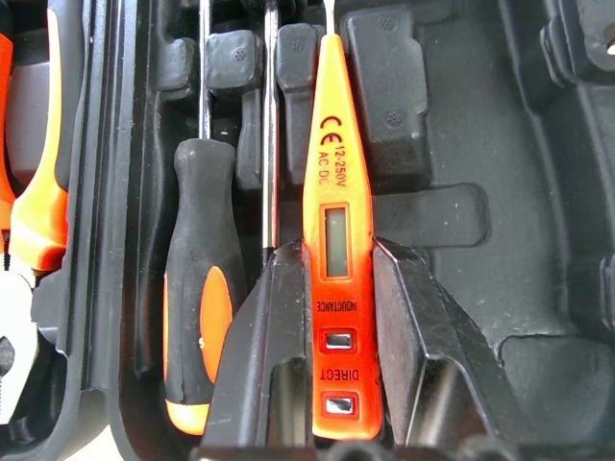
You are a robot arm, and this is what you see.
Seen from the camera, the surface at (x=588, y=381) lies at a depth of 99 mm.
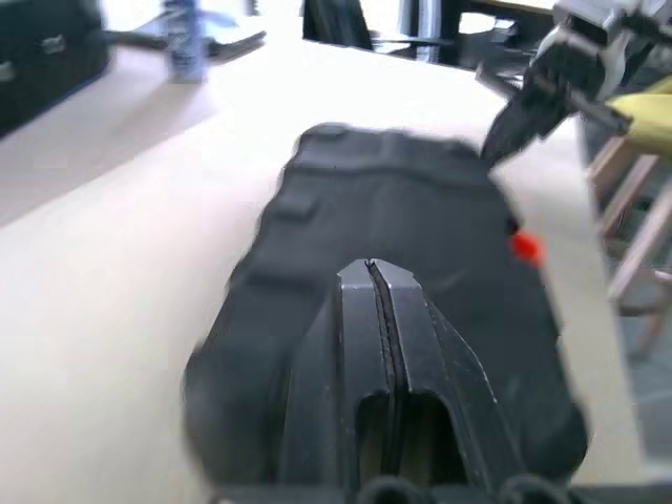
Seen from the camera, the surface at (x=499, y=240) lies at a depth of 236 mm.
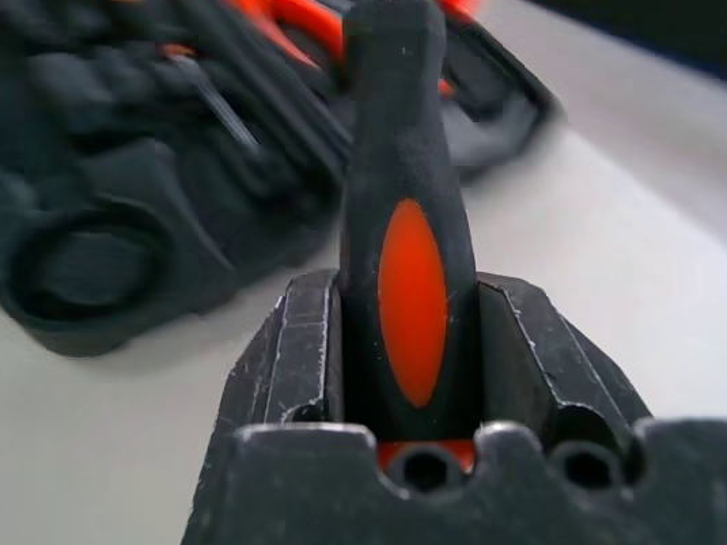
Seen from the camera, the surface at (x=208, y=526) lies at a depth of 53 mm.
